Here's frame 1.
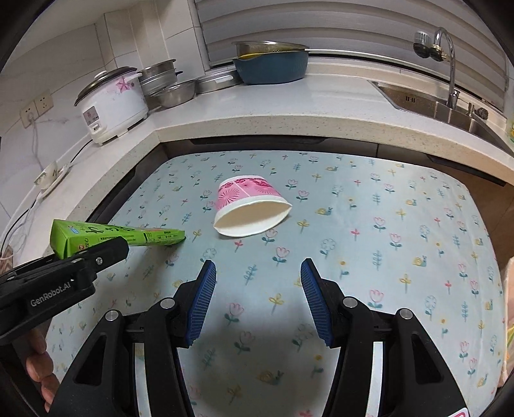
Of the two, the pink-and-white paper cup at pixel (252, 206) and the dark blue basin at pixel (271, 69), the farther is the dark blue basin.
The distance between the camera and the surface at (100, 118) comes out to 41.4 cm.
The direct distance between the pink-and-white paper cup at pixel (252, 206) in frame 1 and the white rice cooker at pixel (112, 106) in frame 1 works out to 58.2 cm.
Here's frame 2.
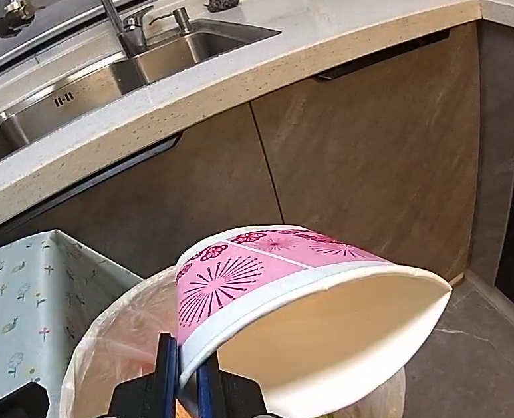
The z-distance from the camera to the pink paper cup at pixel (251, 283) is 11.9 cm.
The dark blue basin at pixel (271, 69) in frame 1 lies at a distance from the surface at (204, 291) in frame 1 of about 64.3 cm.
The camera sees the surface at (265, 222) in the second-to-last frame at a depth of 23.6 cm.
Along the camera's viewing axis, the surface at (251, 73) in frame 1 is 53.5 cm out.
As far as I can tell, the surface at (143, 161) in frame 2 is 49.9 cm from the camera.
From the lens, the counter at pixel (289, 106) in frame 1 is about 34.8 cm away.
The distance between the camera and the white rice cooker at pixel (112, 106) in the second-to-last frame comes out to 41.9 cm.
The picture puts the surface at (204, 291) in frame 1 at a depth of 9.6 cm.
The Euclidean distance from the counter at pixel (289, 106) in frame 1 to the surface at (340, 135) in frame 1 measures 11.8 cm.
